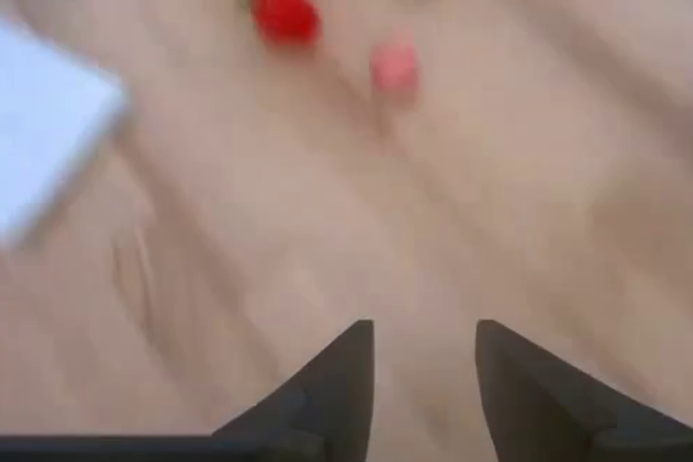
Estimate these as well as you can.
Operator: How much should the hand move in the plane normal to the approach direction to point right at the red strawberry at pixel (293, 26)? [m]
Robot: Aligning the claw with the red strawberry at pixel (293, 26) in the gripper's own frame takes 0.070 m left and 0.090 m up.
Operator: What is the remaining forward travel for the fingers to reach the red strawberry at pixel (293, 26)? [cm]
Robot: Moving straight along its axis, the tool tip reaches the level of the red strawberry at pixel (293, 26) after 22.1 cm.
